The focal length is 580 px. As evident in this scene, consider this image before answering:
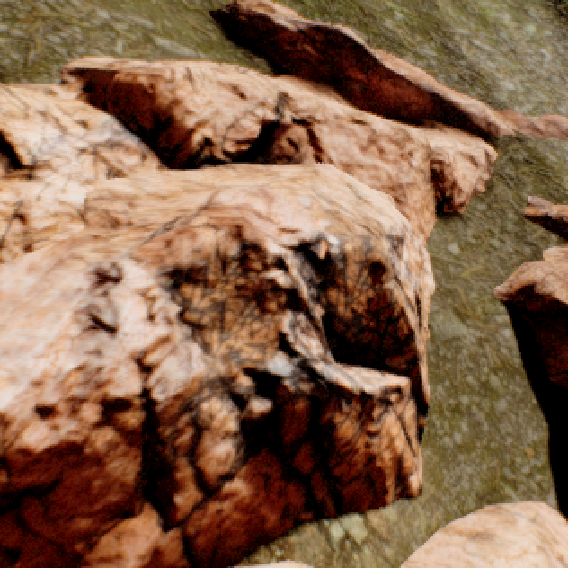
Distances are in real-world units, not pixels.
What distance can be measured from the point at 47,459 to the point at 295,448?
5624mm

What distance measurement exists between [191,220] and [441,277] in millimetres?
13046

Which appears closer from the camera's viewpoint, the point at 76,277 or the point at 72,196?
the point at 76,277

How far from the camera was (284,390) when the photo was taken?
1499 cm

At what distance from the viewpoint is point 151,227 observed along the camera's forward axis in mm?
17992

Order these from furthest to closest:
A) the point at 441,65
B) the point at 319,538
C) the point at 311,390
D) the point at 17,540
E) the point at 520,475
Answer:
1. the point at 441,65
2. the point at 520,475
3. the point at 319,538
4. the point at 311,390
5. the point at 17,540

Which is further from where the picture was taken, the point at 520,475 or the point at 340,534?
the point at 520,475

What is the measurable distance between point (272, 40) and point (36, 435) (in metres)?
25.4

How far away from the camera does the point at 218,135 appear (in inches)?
912

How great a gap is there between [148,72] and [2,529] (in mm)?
16227

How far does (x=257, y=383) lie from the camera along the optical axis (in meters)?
14.9

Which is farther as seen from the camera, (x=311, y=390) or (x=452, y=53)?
(x=452, y=53)

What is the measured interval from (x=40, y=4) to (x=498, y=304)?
2437cm

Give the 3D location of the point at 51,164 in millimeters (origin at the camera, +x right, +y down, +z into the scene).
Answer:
(-7271, -3976, 19647)

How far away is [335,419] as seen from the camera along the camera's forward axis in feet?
51.6

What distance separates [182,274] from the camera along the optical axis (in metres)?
15.9

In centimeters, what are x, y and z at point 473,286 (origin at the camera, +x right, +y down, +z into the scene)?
(895, 8, 2612)

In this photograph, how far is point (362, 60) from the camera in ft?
101

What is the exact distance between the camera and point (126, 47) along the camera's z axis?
2692 centimetres

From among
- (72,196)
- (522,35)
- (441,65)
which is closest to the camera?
(72,196)

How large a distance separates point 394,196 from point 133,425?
16.2 metres

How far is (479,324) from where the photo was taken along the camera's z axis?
24763mm

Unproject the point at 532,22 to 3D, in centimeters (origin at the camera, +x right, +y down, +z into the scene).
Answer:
(2355, -2490, 4907)
